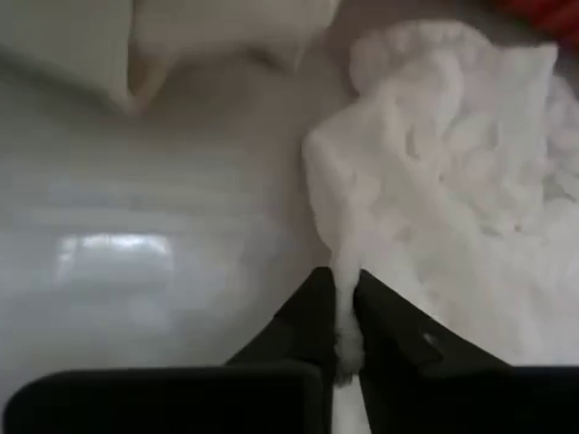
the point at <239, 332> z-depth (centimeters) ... 13
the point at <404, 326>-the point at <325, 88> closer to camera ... point at <404, 326>
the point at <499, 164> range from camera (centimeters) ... 20
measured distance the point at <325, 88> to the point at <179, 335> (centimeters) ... 12
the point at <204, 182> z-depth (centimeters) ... 14
